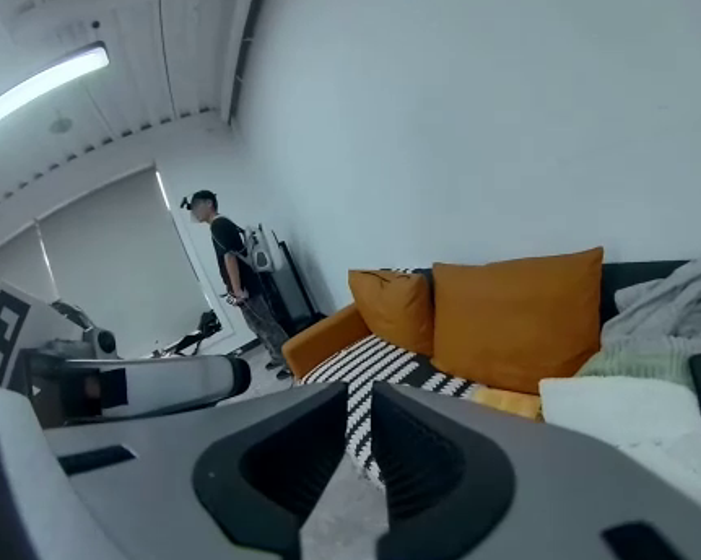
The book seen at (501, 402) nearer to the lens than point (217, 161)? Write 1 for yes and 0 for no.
1
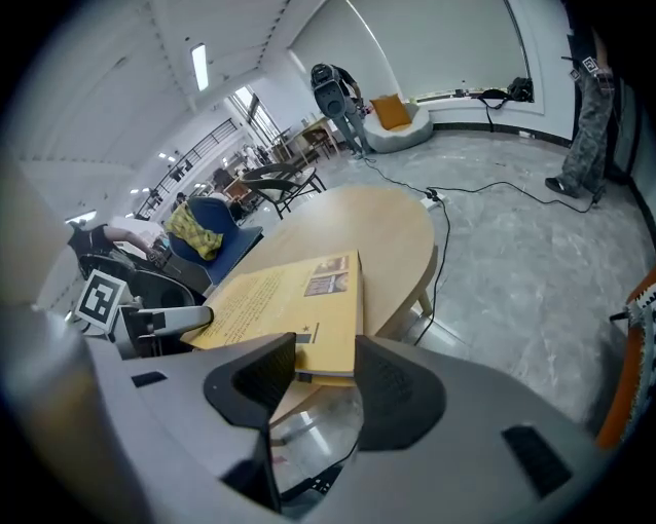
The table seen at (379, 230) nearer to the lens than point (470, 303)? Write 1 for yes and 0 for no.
1
